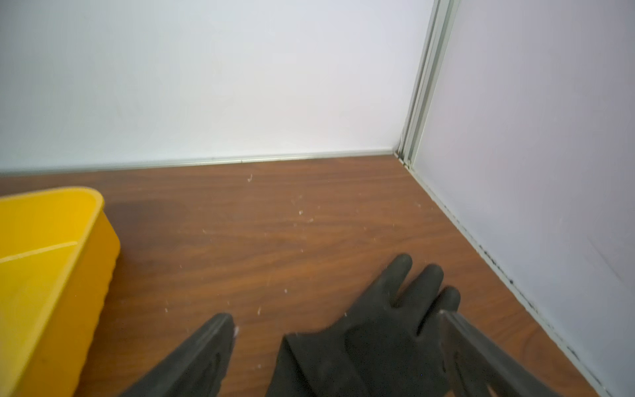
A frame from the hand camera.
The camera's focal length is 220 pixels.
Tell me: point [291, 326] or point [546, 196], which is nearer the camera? Point [291, 326].
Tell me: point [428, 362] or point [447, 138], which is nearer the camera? Point [428, 362].
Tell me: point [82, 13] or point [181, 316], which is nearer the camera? Point [181, 316].
